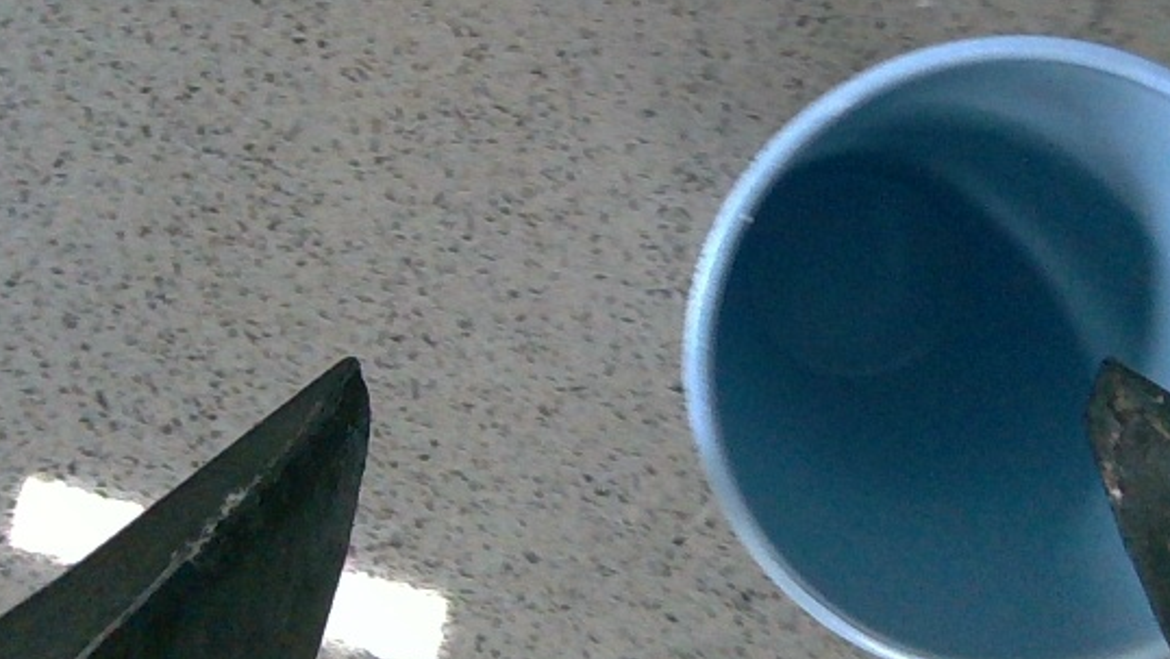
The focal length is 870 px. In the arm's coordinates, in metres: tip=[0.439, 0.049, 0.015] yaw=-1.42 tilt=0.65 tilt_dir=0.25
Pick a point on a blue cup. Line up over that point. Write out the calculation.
Blue cup: at (1001, 212)
Spot straight below the gripper: (711, 390)
Error right in the image ~ 0.064 m
Error up in the image ~ 0.032 m
Image right, in the arm's axes = (cos(yaw), sin(yaw)) = (cos(-1.42), sin(-1.42)) = (0.150, -0.989)
Image up, in the arm's axes = (-sin(yaw), cos(yaw)) = (0.989, 0.150)
Move = error right * image right + error up * image up = 0.064 * (0.150, -0.989) + 0.032 * (0.989, 0.150) = (0.041, -0.058) m
Goal = tip + move = (0.439, 0.049) + (0.041, -0.058) = (0.480, -0.009) m
Distance to move = sqrt(0.041**2 + (-0.058)**2) = 0.071 m
Already lined up (within 0.02 m)? 0.071 >= 0.02, so no
